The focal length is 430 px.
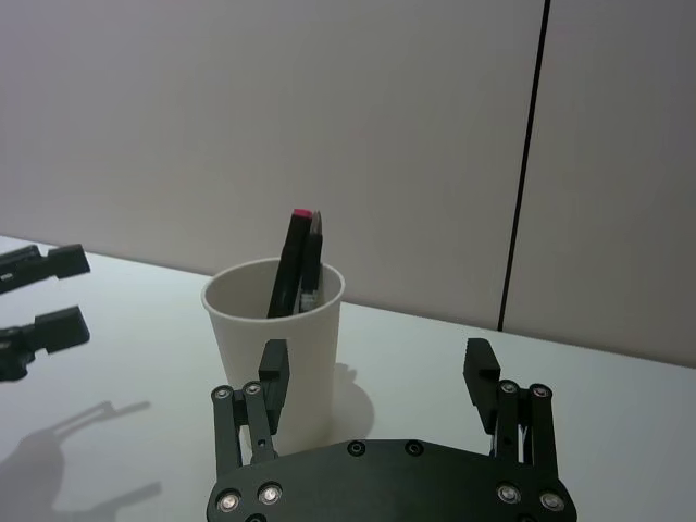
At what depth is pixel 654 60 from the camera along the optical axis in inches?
12.02

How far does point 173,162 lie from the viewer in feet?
1.662

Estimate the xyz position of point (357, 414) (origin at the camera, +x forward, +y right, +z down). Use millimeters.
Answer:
(320, 5, 115)

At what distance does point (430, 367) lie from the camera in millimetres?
376

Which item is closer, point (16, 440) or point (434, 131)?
point (16, 440)

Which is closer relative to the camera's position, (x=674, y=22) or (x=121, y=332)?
(x=674, y=22)

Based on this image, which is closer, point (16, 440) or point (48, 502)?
point (48, 502)

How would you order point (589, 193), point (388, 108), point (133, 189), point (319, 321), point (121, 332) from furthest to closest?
point (133, 189) → point (121, 332) → point (388, 108) → point (589, 193) → point (319, 321)

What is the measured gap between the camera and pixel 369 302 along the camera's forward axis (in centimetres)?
47.9

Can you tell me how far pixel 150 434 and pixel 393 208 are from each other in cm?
28.4

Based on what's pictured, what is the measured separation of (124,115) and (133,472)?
41.1 cm

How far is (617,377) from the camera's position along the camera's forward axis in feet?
1.181

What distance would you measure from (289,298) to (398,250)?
18.0 centimetres

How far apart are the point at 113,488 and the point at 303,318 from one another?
16.5 centimetres

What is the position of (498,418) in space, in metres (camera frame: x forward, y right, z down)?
(0.143, 0.050, 0.053)

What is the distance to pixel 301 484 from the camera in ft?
0.351

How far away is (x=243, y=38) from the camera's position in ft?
1.365

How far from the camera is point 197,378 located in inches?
14.22

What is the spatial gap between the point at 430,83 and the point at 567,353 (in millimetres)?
275

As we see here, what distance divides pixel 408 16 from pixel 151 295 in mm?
404

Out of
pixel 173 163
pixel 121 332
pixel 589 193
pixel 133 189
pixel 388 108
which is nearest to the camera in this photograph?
pixel 589 193

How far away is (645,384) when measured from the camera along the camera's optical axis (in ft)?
1.156

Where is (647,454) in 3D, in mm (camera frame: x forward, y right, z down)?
(286, 201, 130)
